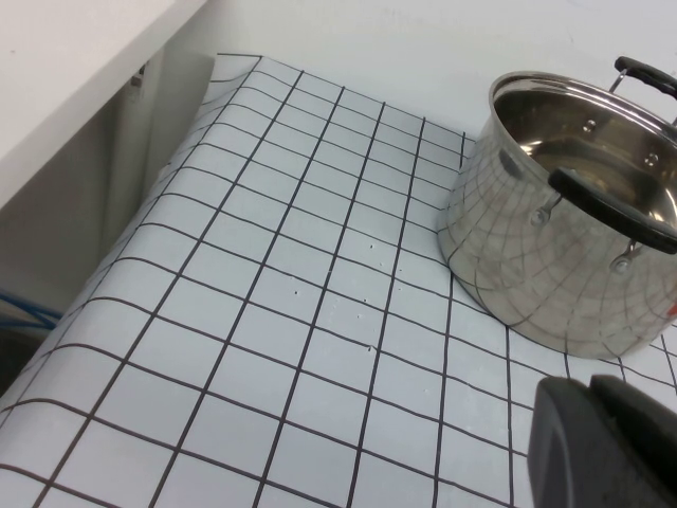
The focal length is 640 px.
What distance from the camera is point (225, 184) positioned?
1.747ft

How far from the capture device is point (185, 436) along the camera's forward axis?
35.2 centimetres

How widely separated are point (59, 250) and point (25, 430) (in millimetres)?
558

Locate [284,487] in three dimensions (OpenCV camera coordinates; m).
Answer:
(-0.028, 0.123, 0.352)

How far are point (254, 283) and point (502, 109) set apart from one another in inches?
10.65

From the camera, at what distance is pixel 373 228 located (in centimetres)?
55.5

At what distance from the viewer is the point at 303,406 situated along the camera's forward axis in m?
0.393

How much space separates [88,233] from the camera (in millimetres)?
811

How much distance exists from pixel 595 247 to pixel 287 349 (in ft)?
0.731

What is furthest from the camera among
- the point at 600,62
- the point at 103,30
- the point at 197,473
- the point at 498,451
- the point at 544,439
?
the point at 600,62

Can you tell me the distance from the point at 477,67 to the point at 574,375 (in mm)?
365

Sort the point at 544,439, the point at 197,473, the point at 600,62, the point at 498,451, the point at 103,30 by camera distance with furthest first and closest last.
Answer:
the point at 600,62
the point at 103,30
the point at 498,451
the point at 197,473
the point at 544,439

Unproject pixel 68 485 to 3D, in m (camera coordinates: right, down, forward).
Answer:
(-0.129, 0.108, 0.312)

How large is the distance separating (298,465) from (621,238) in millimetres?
258

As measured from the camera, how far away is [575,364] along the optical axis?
511 millimetres

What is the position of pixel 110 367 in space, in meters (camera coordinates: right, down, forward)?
(-0.128, 0.060, 0.367)

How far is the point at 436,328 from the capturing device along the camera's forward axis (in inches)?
19.11

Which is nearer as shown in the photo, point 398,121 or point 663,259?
point 663,259

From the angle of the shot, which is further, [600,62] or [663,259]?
[600,62]

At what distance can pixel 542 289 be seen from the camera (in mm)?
485

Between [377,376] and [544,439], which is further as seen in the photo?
[377,376]

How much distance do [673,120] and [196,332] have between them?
0.587 metres

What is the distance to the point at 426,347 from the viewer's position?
1.533 feet
